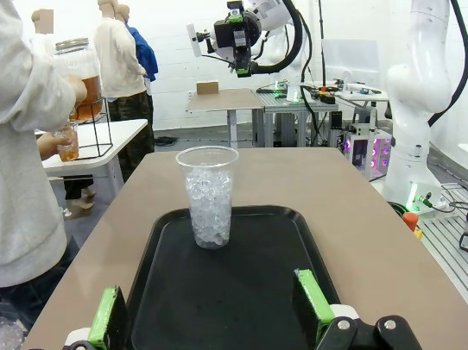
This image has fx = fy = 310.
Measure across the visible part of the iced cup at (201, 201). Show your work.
Actual size ≈ 15.7 cm
Endpoints: (197, 244), (208, 147)
Size in the image = sqrt((208 - 197)^2 + (244 - 147)^2) = 98 px
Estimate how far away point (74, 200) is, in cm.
246.3
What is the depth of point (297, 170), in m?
0.760
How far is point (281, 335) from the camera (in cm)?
33.1
